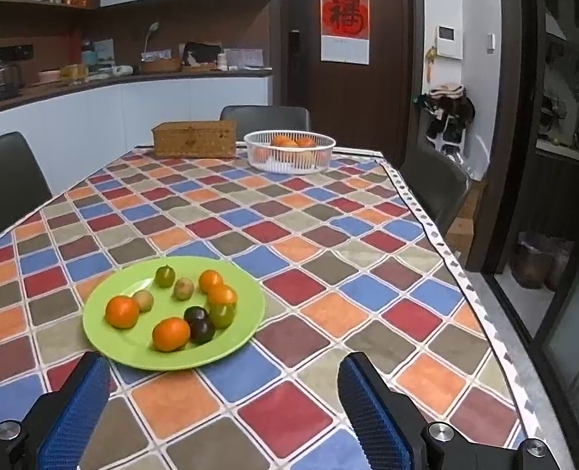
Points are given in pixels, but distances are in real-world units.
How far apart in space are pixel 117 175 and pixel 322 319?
0.760 m

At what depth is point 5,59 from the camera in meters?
1.318

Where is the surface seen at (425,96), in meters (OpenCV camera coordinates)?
(0.882, -0.863, 2.100)

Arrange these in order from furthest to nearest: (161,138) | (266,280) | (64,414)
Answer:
(161,138), (266,280), (64,414)

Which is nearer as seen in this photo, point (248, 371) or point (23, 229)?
point (248, 371)

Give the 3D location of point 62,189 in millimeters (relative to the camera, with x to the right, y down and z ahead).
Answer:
(-1020, -222, 1440)

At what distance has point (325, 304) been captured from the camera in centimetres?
47.0

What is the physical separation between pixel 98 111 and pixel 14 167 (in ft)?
2.622

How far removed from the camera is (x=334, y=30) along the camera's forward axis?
219.9 centimetres

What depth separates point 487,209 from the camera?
1894mm

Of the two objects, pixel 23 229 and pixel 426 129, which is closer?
pixel 23 229

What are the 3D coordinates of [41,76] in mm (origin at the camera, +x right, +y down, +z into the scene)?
(-1240, -864, 1468)

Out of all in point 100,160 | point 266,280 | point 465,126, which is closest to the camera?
point 266,280

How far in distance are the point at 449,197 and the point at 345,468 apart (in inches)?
23.62

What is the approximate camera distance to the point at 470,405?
1.065ft

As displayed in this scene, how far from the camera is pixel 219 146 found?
1.072 metres

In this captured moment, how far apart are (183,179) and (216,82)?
1294 mm

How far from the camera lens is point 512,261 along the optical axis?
193.0 cm

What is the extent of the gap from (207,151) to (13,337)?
0.828 meters

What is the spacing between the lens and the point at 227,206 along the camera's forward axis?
747mm

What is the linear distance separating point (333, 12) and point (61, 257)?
2335 millimetres

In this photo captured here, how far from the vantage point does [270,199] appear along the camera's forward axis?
78.9cm

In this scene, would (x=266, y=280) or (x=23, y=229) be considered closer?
(x=266, y=280)
